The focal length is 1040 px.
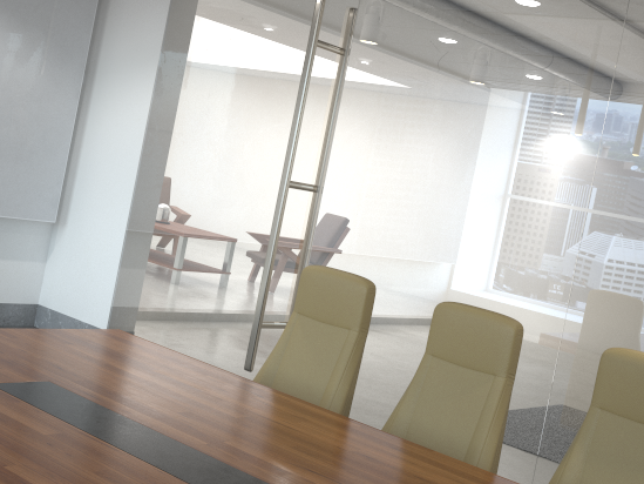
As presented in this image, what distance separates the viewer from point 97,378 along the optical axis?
13.5ft

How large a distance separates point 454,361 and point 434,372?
110 millimetres

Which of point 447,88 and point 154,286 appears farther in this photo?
point 154,286

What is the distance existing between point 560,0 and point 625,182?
4.02 feet

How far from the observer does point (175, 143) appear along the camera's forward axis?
8.42 m

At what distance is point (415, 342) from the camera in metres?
6.87

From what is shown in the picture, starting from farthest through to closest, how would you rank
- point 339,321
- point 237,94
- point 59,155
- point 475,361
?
point 59,155 → point 237,94 → point 339,321 → point 475,361

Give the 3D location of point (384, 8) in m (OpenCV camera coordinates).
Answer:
(0.44, -1.63, 7.21)

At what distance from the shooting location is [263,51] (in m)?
7.89

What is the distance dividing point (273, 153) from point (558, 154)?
2298 millimetres

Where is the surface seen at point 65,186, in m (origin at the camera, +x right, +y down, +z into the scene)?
(-2.31, -0.50, 9.31)

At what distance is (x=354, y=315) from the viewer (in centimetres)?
499

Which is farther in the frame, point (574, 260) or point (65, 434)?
point (574, 260)

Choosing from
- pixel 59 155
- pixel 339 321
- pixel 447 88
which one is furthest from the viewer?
pixel 59 155

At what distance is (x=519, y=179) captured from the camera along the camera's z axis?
648 centimetres

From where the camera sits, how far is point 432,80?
22.7 ft

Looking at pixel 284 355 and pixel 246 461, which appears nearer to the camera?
pixel 246 461

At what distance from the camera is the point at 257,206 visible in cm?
781

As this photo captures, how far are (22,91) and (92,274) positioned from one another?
5.46ft

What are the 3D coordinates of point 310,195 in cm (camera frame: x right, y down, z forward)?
(-9, -34, 750)

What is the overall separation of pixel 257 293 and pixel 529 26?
110 inches

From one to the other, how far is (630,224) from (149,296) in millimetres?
4045

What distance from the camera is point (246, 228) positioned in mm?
7866
